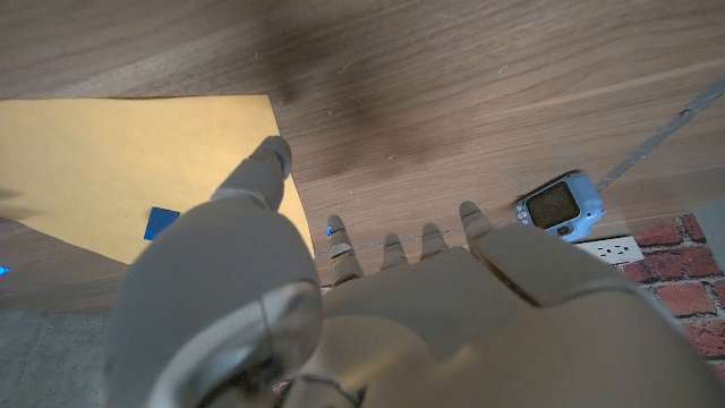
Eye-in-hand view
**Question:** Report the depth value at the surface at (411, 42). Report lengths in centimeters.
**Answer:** It's 14.0cm away.

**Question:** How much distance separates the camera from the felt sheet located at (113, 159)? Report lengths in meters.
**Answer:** The depth is 0.202m.

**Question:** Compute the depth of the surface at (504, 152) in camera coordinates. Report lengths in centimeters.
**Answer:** It's about 23.7cm away.

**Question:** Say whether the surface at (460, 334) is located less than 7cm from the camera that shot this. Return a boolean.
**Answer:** True

